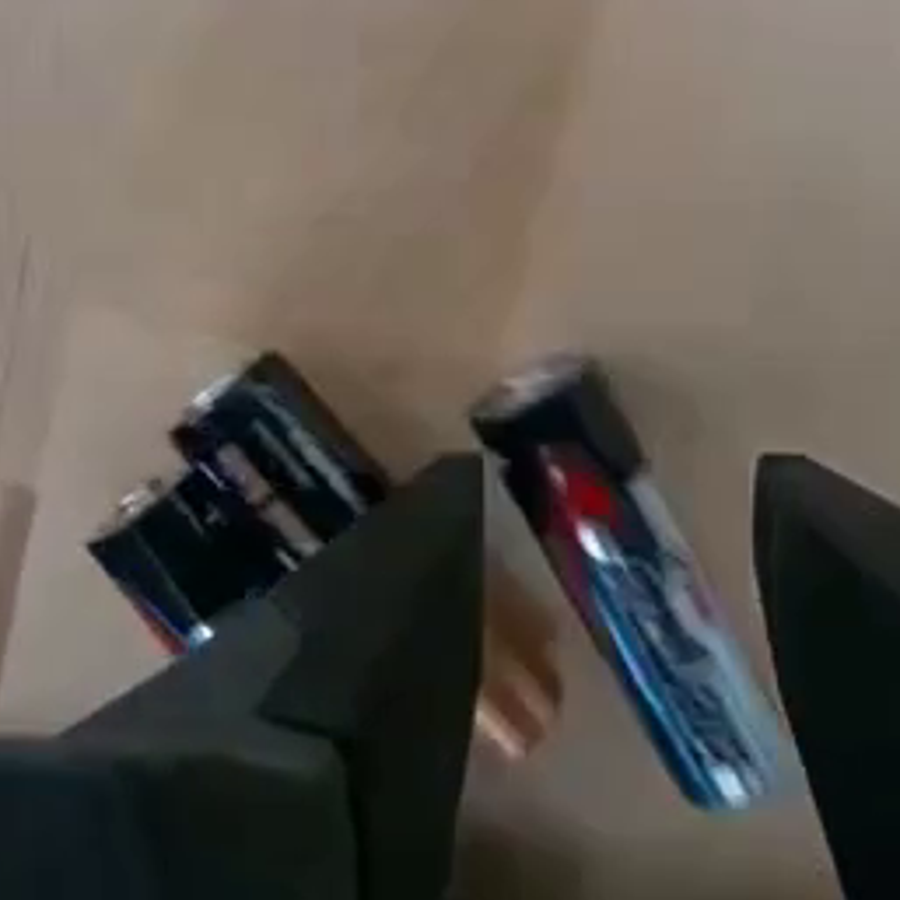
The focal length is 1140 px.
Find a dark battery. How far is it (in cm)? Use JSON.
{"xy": [264, 439], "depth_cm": 11.4}
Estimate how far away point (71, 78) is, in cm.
11.6
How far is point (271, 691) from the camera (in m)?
0.06
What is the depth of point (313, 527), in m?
0.11
